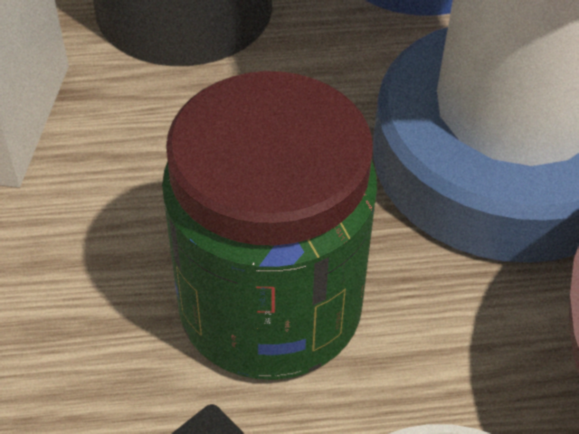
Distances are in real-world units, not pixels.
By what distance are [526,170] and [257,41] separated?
16.0 cm

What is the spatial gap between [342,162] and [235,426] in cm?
10.9

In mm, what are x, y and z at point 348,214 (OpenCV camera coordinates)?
(18, -1, 309)

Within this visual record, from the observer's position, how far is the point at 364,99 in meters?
0.459

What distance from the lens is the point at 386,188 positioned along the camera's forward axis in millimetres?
416

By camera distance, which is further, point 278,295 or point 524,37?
point 524,37

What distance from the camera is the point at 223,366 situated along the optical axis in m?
0.361

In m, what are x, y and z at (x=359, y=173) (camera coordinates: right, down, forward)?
(0.021, -0.013, 0.304)

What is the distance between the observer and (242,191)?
0.978 ft

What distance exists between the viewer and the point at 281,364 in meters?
0.352

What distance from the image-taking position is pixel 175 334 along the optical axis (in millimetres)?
378

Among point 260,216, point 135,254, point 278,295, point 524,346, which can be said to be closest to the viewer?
point 260,216

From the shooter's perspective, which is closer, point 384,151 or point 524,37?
point 524,37

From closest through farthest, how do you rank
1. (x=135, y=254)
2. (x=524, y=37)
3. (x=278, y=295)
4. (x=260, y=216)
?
(x=260, y=216) < (x=278, y=295) < (x=524, y=37) < (x=135, y=254)

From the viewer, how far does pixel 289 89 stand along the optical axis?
0.325 meters

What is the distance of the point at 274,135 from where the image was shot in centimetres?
31.2

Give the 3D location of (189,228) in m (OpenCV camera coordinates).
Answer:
(-0.031, 0.004, 0.312)

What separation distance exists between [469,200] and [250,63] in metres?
0.144

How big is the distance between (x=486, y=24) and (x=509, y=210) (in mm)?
72

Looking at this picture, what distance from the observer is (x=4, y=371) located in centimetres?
36.7

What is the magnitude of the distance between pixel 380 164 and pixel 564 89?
0.088 meters

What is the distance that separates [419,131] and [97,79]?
159 millimetres

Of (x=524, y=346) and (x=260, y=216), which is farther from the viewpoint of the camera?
(x=524, y=346)
